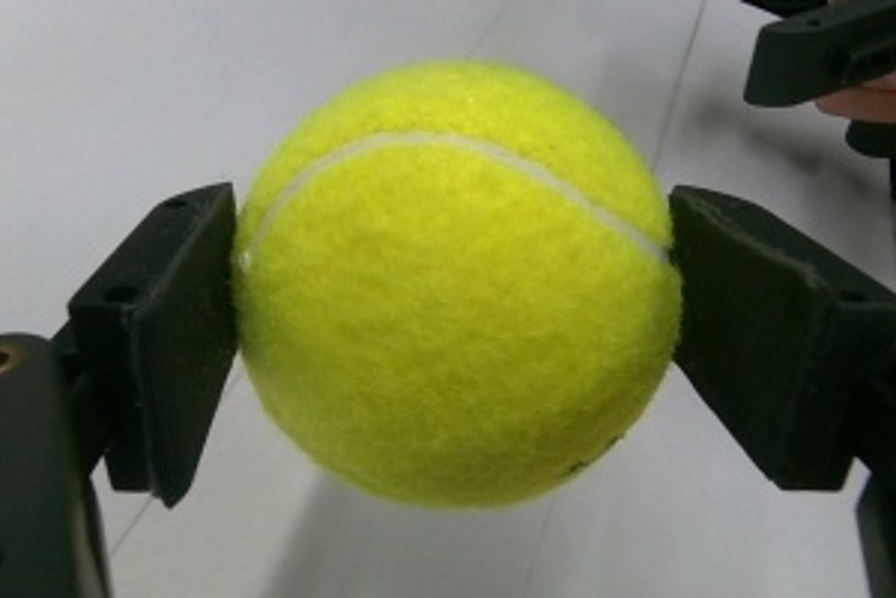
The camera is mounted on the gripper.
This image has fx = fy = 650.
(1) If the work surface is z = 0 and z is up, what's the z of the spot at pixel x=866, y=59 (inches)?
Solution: 3.7 in.
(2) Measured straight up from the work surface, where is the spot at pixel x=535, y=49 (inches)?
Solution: 0.0 in.
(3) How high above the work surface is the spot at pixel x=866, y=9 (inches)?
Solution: 4.0 in.
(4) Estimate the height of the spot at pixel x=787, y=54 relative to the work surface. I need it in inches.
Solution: 3.6 in.
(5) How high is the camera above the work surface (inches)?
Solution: 6.5 in.
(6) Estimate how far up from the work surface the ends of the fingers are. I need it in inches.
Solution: 3.3 in.
